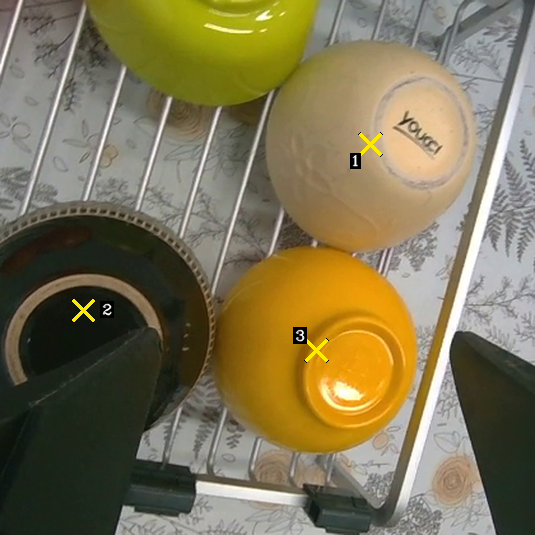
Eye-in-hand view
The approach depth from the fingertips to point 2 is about 0.024 metres.
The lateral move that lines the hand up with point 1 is 0.027 metres right.
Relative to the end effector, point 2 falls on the left.
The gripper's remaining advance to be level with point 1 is 0.099 metres.
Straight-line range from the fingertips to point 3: 0.067 metres.
